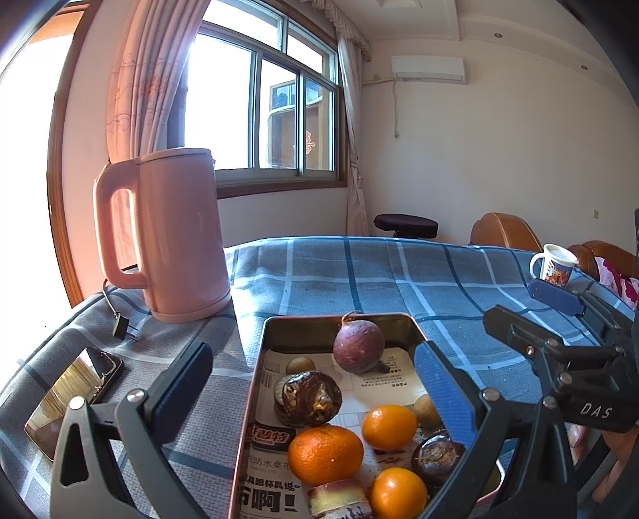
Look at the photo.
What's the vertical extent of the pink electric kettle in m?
Approximately 0.21 m

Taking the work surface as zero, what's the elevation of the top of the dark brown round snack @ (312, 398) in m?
Approximately 0.05 m

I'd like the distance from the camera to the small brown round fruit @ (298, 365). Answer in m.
Approximately 0.22 m

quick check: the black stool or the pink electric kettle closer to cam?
The pink electric kettle

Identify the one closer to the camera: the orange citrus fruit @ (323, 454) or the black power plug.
The orange citrus fruit

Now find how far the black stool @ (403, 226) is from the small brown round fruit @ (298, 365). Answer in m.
Approximately 2.00 m

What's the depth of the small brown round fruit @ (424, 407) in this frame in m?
Approximately 0.15 m

